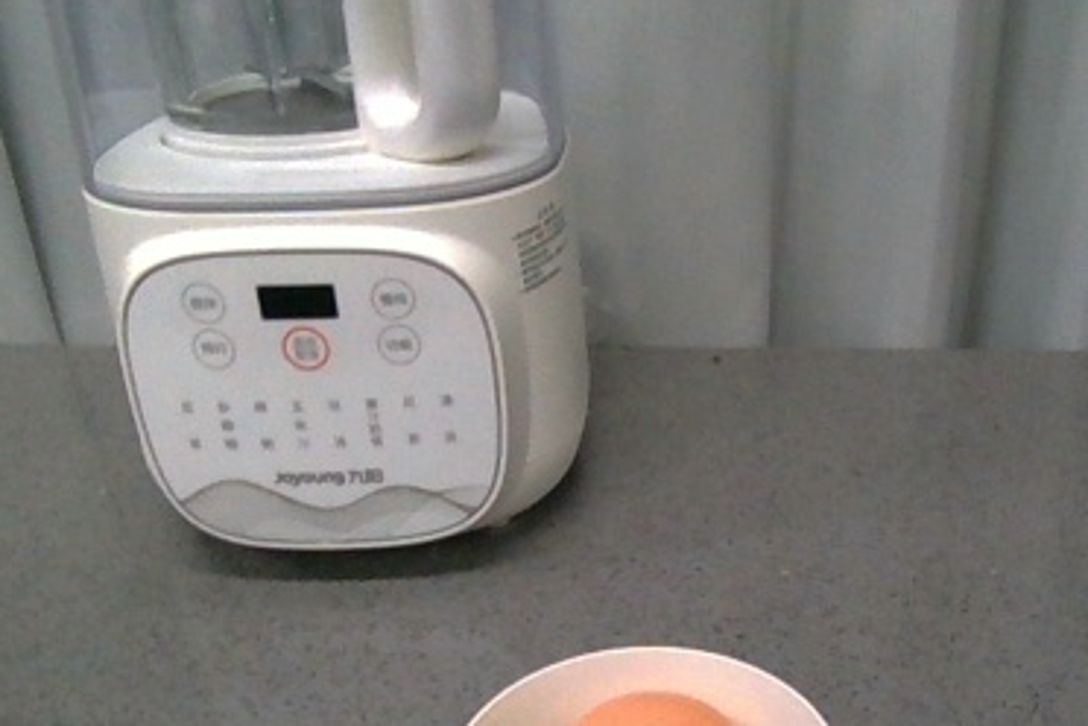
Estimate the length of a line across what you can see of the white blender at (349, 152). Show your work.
Physical size: about 19.1 cm
Edge pixels: (85, 191), (557, 123)
Size in the image = sqrt((557 - 85)^2 + (191 - 123)^2) = 477 px
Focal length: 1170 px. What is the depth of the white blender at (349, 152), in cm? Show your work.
Depth = focal length * physical size / size in the image = 1170 * 19.1 / 477 = 46.8 cm
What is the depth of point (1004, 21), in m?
0.663
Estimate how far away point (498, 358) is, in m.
0.473
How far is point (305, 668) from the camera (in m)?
0.469
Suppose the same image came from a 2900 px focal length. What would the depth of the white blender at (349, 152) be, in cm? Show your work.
Depth = focal length * physical size / size in the image = 2900 * 19.1 / 477 = 116.1 cm
